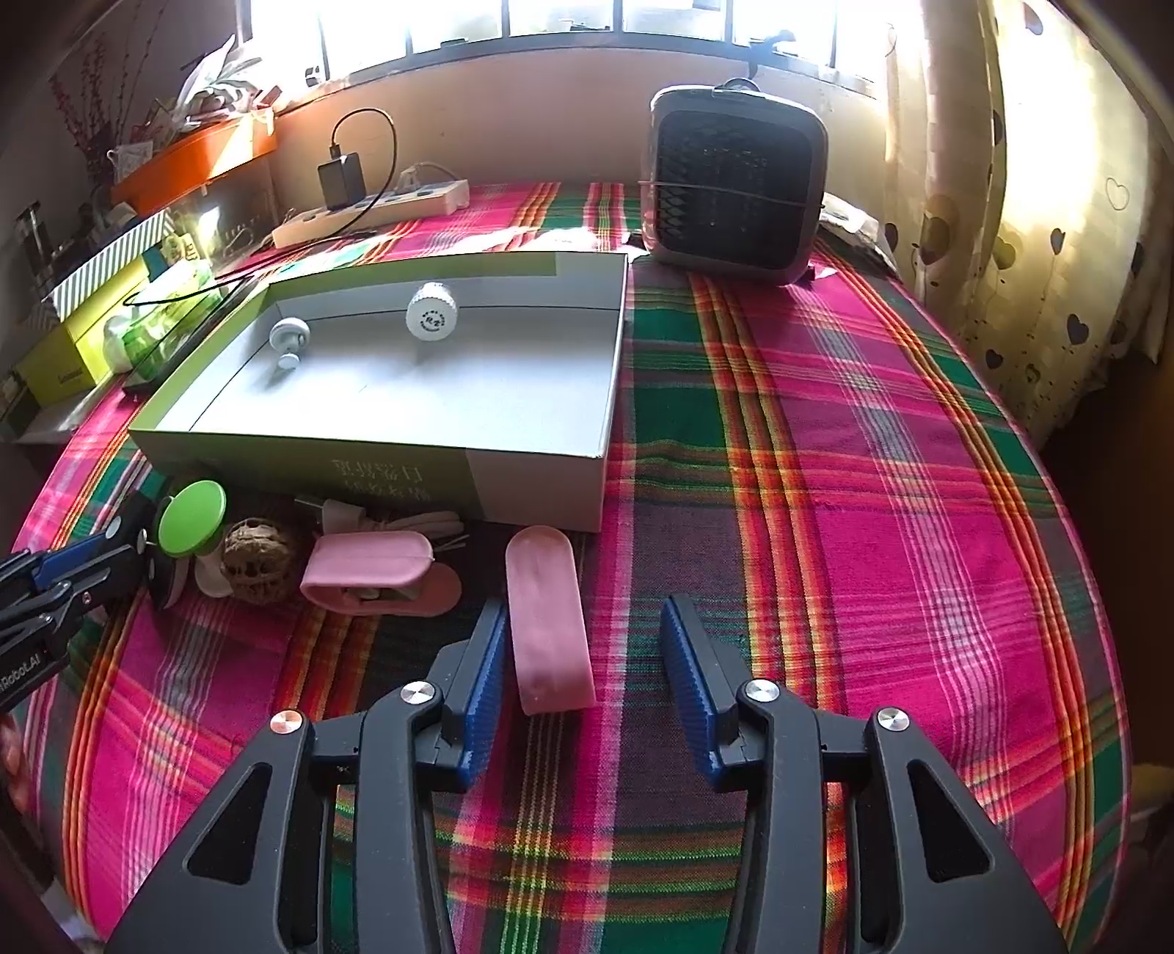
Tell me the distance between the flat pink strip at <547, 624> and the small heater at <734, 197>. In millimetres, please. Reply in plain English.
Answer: I get 257 mm.
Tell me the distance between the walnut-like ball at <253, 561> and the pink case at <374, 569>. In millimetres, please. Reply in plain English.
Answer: I get 47 mm.
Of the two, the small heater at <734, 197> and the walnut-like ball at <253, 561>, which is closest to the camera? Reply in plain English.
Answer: The walnut-like ball is nearer the lens.
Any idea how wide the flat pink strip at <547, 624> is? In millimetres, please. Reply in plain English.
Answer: Something like 18 mm.
